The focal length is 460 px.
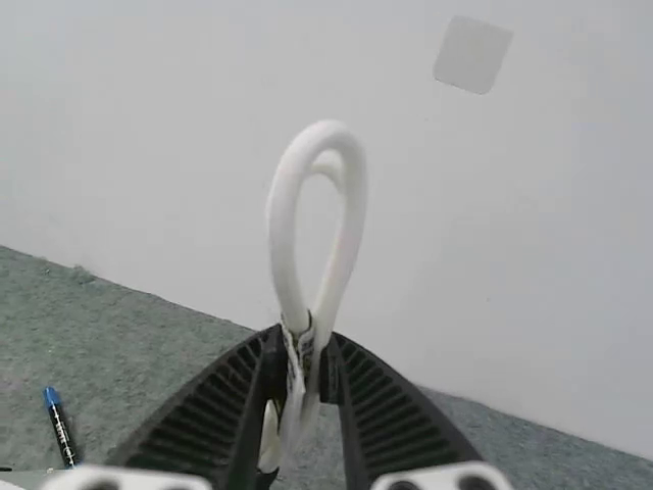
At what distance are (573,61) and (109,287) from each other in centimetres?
61.0

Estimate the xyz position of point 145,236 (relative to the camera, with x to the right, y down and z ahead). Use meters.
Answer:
(-0.256, -0.012, 0.620)

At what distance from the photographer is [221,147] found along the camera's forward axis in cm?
55.1

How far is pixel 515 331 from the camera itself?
1.779 feet

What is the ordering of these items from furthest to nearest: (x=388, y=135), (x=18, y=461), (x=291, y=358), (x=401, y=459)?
(x=388, y=135)
(x=18, y=461)
(x=291, y=358)
(x=401, y=459)

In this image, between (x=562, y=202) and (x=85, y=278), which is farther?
(x=85, y=278)

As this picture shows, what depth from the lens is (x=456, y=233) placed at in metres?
0.516

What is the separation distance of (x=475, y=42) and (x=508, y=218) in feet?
0.598

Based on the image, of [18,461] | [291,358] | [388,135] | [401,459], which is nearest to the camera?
[401,459]

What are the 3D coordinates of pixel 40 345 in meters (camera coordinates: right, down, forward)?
(-0.322, 0.109, 0.503)

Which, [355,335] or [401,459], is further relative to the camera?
[355,335]

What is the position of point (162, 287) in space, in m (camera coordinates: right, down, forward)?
(-0.239, 0.058, 0.637)

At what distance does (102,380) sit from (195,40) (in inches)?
14.93

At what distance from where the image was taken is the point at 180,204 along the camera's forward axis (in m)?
0.593

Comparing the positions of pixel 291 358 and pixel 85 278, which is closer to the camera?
pixel 291 358

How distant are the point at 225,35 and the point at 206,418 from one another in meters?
0.498

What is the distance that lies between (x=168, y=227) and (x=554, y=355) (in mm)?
505

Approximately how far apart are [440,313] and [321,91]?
293 millimetres

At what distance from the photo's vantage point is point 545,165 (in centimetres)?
46.8

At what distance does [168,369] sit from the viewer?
510 millimetres

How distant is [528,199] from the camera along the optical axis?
1.590 ft

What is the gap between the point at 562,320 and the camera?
524 millimetres

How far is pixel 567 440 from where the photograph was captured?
0.548 m
